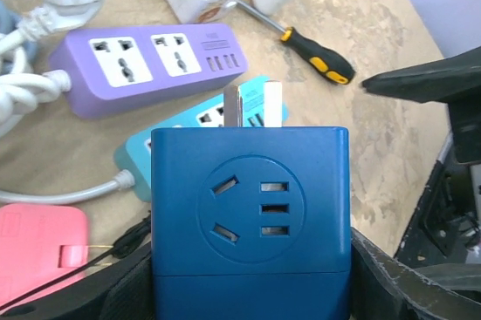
Query: Which vertical edge of the picture, right or left, is furthest from the purple power strip?
Result: Right.
Query: From the camera's viewpoint, would 'go right of the purple power strip' be a good hint for finding the blue socket block at column 252, row 241?
Result: Yes.
Query: In OpenGL-style texture coordinates with v = 0 at the bottom of the image, which has the greater v, the blue socket block at column 252, row 241 or the purple power strip?
Result: The purple power strip.
Query: Which statement about distance from the camera is true: the blue socket block at column 252, row 241 is nearer or the purple power strip is nearer?
Result: The blue socket block is nearer.
Query: With y measured downward from the top of the image, whose center has the higher y number, the purple power strip or the blue socket block at column 252, row 241?
Result: The blue socket block.
